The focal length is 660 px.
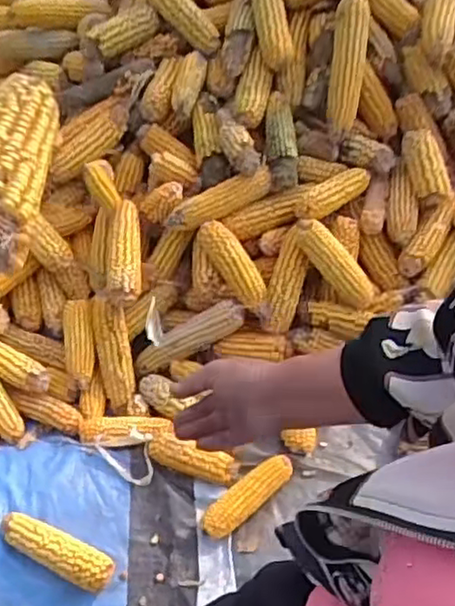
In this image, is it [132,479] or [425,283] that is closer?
[132,479]

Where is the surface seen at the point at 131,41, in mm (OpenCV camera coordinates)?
(-162, -433, 1138)

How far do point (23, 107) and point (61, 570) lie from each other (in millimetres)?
597

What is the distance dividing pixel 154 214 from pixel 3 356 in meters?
0.331

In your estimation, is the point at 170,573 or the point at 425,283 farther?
the point at 425,283

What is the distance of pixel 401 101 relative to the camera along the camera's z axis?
115.6 centimetres

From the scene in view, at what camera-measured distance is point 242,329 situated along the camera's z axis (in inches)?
41.08

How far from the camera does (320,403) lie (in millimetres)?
579

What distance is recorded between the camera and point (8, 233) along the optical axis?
38.1 centimetres

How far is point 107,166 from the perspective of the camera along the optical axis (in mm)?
1075

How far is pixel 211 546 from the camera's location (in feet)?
2.936

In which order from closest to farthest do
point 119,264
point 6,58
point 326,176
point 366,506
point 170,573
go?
point 366,506, point 170,573, point 119,264, point 326,176, point 6,58

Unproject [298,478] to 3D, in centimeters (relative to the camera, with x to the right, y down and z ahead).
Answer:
(10.4, 25.8, 94.6)

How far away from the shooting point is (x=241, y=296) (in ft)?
3.397

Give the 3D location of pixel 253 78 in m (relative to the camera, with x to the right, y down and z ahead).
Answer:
(0.042, -0.369, 1.141)

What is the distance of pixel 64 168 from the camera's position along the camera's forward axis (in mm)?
1101

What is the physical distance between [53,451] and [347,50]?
0.814 metres

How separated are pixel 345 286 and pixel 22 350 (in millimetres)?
523

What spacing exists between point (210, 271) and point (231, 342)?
4.60 inches

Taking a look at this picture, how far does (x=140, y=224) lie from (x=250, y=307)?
9.21 inches

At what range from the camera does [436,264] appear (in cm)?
106.6

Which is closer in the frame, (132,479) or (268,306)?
(132,479)

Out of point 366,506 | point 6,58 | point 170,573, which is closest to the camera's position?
point 366,506
